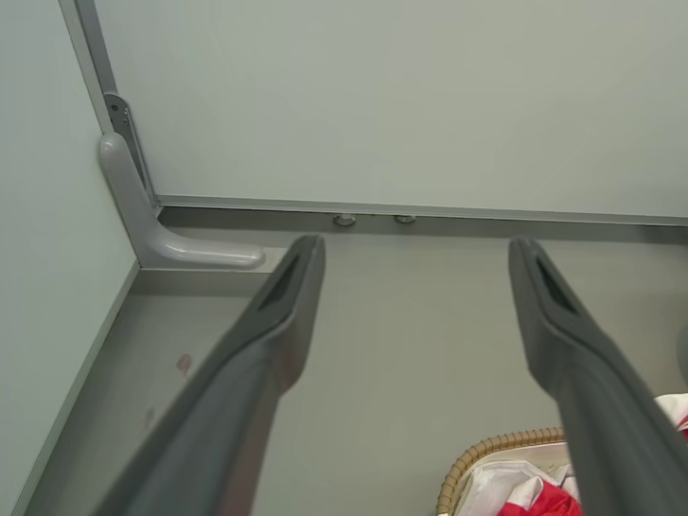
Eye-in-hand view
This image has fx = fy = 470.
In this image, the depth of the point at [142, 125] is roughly 63cm.
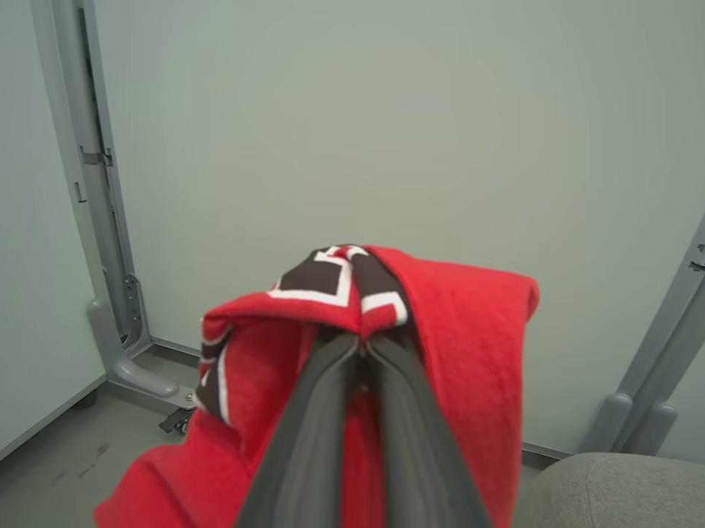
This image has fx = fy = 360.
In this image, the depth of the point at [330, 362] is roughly 8cm.
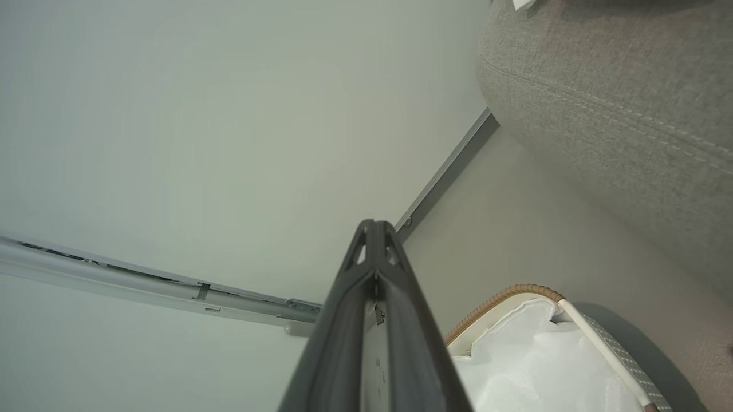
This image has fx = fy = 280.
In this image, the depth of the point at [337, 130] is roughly 63cm.
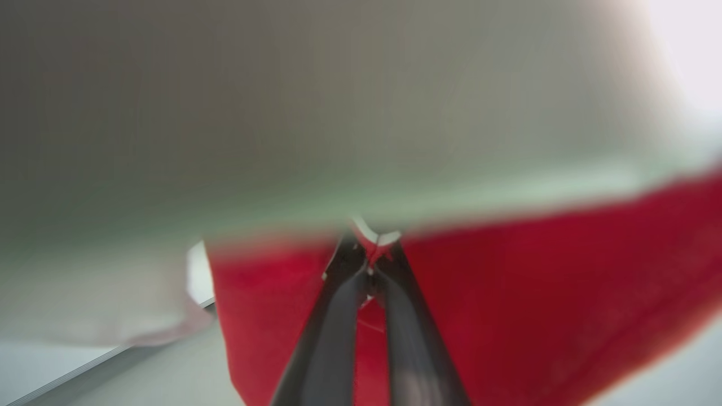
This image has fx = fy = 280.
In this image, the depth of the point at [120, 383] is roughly 52cm.
